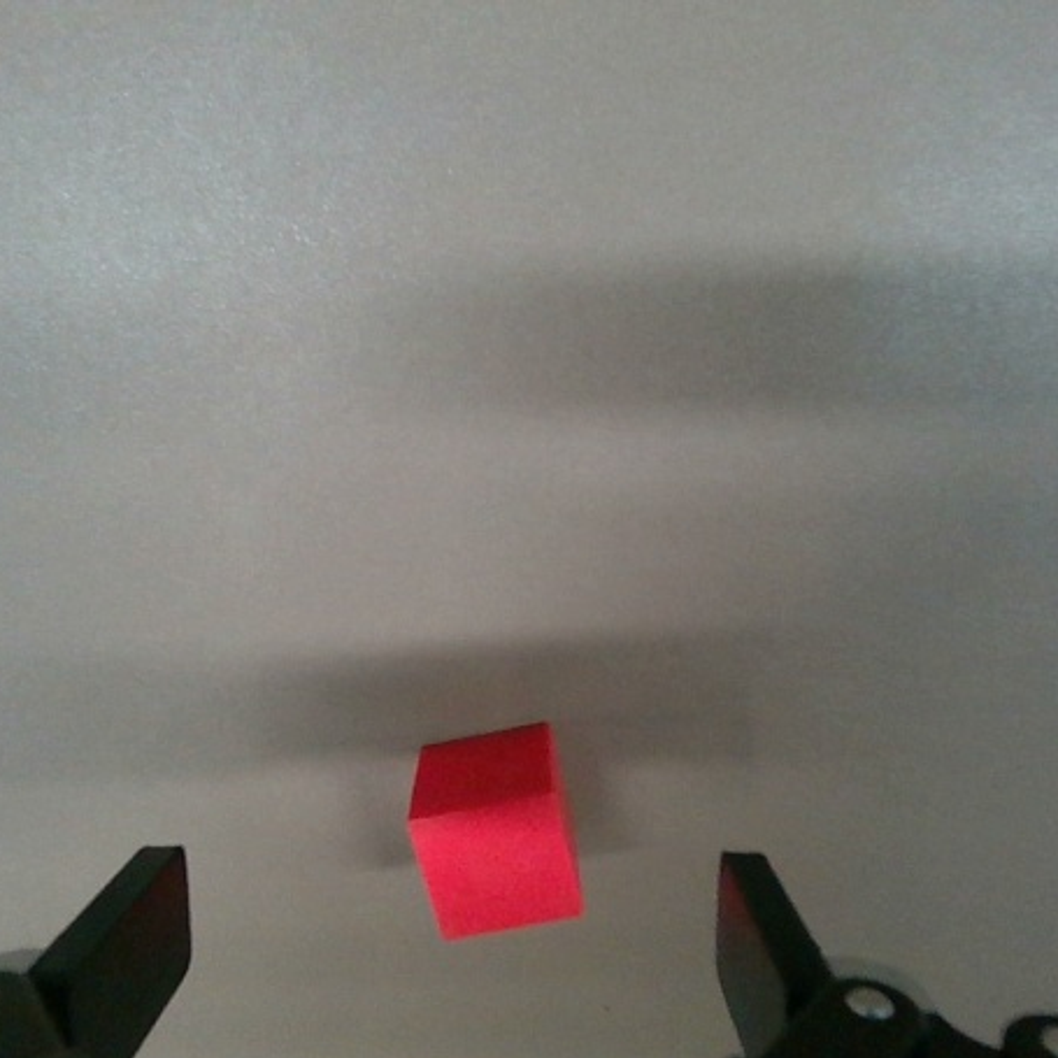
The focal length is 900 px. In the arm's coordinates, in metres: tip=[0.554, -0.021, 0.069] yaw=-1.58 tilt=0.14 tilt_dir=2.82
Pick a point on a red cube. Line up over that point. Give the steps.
Red cube: pixel (487, 819)
Spot straight below the gripper: (468, 830)
Offset right in the image ≈ 0.004 m
Offset up in the image ≈ 0.003 m
Image right, in the arm's axes = (cos(yaw), sin(yaw)) = (cos(-1.58), sin(-1.58)) = (-0.009, -1.000)
Image up, in the arm's axes = (-sin(yaw), cos(yaw)) = (1.000, -0.009)
Move = offset right × image right + offset up × image up = 0.004 × (-0.009, -1.000) + 0.003 × (1.000, -0.009) = (0.003, -0.004) m
New position = tip + move = (0.554, -0.021) + (0.003, -0.004) = (0.557, -0.025) m
Distance to move = √(0.003² + (-0.004)²) = 0.005 m
Lined up to begin with (within 0.02 m)? 0.005 < 0.02, so yes
